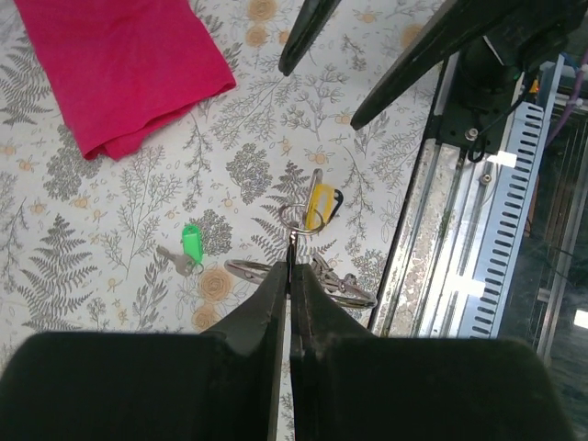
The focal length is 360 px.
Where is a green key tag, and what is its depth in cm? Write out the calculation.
Pixel: (190, 234)
Opposite edges: (190, 225), (194, 260)
Apparent size = sqrt((194 - 190)^2 + (260 - 225)^2) = 35 px
Actual size: about 4.3 cm
Distance = focal length * actual size / apparent size = 360 * 4.3 / 35 = 44.2 cm
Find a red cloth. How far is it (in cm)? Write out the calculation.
Pixel: (130, 64)
Opposite edges: (51, 86), (201, 23)
Apparent size = sqrt((201 - 51)^2 + (86 - 23)^2) = 163 px
Actual size: about 20.9 cm
Distance = focal length * actual size / apparent size = 360 * 20.9 / 163 = 46.2 cm
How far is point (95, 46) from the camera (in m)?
0.453
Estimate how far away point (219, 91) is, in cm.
44.5
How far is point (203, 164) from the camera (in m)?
0.438
